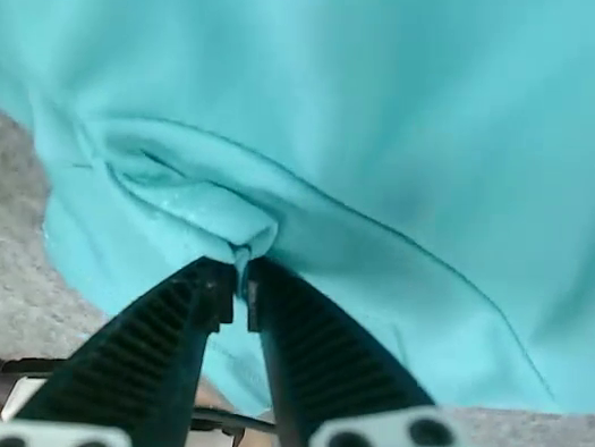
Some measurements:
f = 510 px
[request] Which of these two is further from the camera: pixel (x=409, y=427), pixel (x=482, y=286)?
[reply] pixel (x=482, y=286)
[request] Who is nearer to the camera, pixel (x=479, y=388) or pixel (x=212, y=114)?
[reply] pixel (x=212, y=114)
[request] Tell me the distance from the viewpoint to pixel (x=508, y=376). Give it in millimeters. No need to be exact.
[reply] 155 millimetres
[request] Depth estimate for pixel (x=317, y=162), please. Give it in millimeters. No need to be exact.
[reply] 110 millimetres
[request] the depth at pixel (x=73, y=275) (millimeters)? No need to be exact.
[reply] 154 millimetres
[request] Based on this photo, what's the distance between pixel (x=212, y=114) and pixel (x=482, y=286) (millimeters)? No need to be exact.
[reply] 79 millimetres
